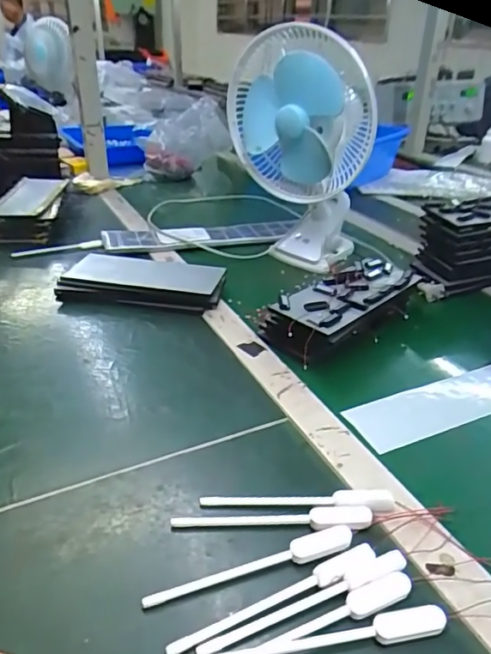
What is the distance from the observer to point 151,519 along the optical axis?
0.38 meters

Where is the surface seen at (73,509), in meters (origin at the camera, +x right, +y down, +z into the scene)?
(-0.129, 0.137, 0.387)

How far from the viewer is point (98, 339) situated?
0.58 meters

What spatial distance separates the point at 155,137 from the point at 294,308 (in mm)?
778

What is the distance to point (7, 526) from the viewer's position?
373mm

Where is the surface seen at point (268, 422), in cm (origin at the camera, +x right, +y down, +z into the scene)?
(2.1, 8.8, 47.5)

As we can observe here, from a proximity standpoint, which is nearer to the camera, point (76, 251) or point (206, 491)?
point (206, 491)

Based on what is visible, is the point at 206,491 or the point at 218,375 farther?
the point at 218,375

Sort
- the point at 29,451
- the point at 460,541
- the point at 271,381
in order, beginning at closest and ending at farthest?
the point at 460,541
the point at 29,451
the point at 271,381

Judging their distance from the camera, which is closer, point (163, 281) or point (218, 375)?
point (218, 375)

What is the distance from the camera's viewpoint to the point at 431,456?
446 mm

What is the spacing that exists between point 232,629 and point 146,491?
0.422 feet

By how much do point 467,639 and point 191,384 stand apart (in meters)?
0.32

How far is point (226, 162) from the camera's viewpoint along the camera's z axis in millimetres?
1333

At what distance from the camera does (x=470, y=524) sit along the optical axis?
1.242ft

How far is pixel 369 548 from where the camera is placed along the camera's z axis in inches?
13.72

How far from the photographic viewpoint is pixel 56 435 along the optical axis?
1.467 ft

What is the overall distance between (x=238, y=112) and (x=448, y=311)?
0.41 meters

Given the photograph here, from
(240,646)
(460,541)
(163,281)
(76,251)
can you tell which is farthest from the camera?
(76,251)

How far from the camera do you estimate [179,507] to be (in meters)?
0.39

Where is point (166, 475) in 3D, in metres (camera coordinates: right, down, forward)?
(-0.065, 0.121, 0.420)

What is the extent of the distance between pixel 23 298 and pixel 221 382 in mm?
305

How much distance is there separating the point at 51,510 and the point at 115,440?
78 mm
